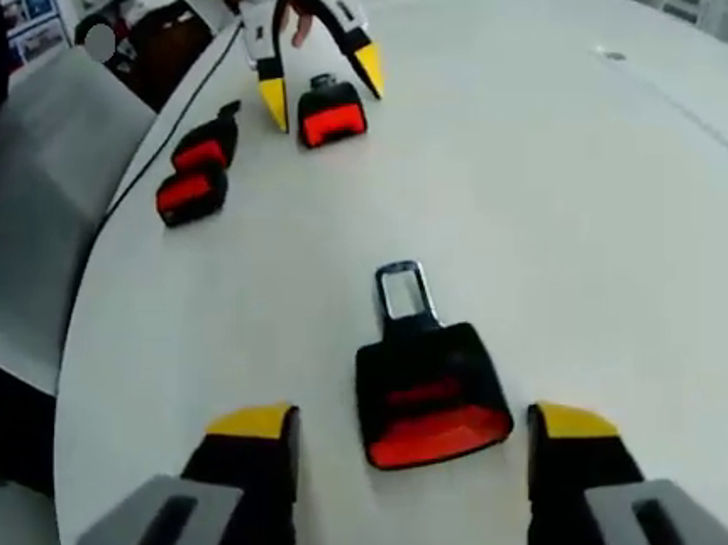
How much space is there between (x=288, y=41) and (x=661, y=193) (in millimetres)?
605

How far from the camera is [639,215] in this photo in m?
0.164

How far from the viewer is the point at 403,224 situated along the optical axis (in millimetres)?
196

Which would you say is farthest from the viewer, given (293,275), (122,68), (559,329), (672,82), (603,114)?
(122,68)

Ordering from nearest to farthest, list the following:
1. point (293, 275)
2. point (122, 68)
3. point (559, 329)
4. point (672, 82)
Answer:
1. point (559, 329)
2. point (293, 275)
3. point (672, 82)
4. point (122, 68)

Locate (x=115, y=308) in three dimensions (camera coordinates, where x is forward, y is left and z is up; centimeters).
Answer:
(20.5, 17.4, -2.8)

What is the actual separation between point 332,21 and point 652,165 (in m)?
0.286

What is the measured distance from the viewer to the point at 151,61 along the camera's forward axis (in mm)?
957

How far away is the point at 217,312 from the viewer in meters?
0.185

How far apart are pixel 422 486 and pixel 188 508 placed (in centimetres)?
8.8

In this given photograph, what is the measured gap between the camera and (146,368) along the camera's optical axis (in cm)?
17.1

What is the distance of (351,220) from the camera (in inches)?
8.10

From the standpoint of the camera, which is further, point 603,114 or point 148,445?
point 603,114

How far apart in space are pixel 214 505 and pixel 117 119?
51.2cm

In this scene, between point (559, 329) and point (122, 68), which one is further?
point (122, 68)

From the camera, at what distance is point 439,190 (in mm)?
207

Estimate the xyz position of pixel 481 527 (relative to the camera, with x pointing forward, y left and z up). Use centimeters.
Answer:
(10.0, -4.0, -9.4)

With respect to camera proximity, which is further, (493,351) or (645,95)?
(645,95)

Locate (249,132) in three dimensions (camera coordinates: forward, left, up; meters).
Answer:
(0.308, 0.111, 0.130)

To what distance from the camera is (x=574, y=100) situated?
248 millimetres

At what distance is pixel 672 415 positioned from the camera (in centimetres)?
10.0

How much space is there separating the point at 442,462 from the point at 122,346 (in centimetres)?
19.3

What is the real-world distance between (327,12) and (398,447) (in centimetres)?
31.9
